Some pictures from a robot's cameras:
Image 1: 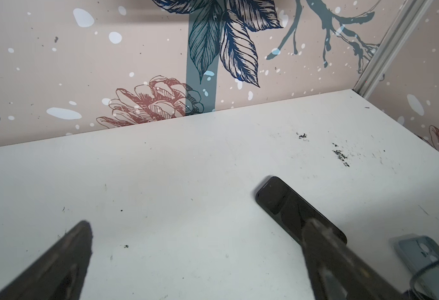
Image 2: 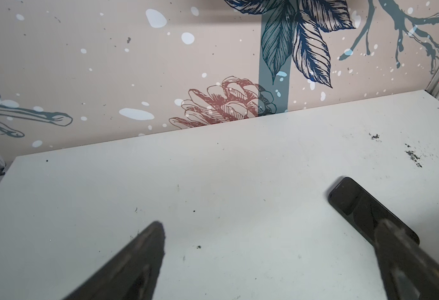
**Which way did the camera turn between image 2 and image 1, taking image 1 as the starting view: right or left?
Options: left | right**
left

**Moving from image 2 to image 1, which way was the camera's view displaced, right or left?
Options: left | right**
right

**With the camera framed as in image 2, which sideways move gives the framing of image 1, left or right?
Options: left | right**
right

